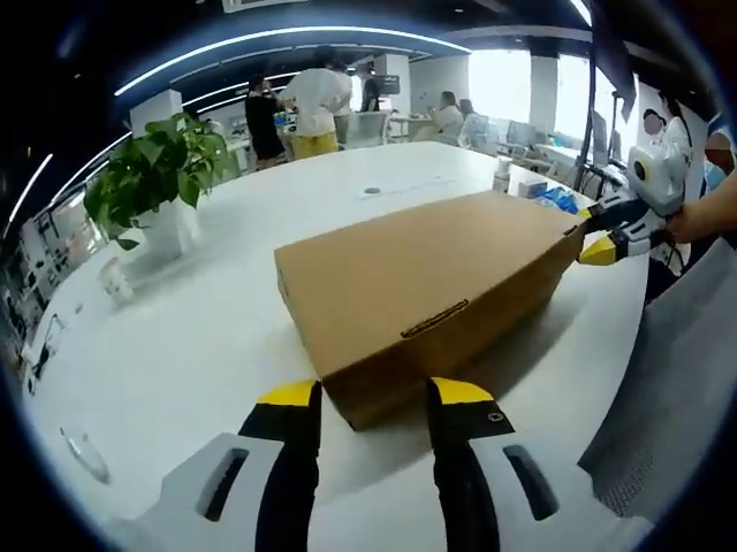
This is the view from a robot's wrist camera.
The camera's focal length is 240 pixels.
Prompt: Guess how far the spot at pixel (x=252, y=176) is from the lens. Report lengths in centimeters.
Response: 83.7

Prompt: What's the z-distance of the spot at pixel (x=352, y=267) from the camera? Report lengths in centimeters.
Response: 15.7

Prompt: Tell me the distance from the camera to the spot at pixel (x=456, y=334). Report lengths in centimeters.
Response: 12.5

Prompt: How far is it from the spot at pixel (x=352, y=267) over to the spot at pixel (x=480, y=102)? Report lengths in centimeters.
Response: 608.0

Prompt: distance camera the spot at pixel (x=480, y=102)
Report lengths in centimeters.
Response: 416.1

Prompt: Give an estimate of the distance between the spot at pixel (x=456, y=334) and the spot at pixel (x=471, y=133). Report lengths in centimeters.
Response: 346.8

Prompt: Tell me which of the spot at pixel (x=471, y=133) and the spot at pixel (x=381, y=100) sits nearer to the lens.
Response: spot at pixel (x=471, y=133)

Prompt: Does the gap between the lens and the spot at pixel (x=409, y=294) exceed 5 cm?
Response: Yes.

